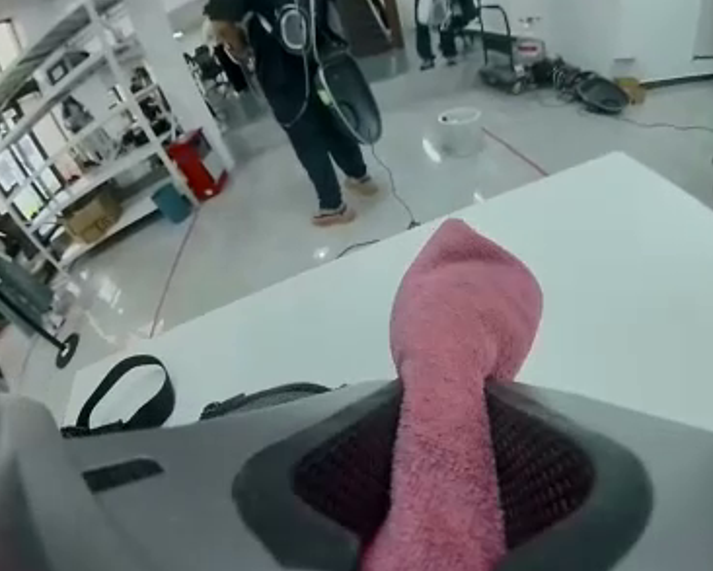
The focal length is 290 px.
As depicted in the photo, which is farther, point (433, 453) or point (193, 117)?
point (193, 117)

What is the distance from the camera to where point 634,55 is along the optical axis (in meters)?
1.319

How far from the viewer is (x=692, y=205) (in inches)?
6.94

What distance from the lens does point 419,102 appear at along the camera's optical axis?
8.173 feet

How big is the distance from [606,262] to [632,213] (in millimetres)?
83

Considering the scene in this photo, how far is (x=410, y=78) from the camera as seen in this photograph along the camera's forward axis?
267.0 cm

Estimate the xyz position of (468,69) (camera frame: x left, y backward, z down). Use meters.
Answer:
(-1.116, -2.557, -2.399)

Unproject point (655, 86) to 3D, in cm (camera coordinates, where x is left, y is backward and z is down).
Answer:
(-287.7, -151.3, -196.4)

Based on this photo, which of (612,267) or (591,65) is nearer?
(612,267)

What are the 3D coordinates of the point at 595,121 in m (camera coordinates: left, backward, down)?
(-1.741, -1.505, -1.223)

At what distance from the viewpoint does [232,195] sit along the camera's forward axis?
2381mm

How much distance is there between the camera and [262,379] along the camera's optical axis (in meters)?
0.259

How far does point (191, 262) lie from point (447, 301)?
217.7 centimetres

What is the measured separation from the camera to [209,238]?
6.786ft

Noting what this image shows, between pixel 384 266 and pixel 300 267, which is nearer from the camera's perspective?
pixel 384 266

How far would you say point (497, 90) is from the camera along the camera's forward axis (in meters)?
2.241

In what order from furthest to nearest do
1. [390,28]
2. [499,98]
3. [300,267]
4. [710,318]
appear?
[390,28]
[499,98]
[300,267]
[710,318]

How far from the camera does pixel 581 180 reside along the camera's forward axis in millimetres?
256

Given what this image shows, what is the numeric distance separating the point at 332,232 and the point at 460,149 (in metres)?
0.986

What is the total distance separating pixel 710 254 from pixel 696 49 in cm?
410.7

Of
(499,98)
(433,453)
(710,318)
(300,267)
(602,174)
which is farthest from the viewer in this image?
(499,98)

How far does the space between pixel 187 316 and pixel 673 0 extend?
4.557 metres

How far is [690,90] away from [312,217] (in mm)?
3922
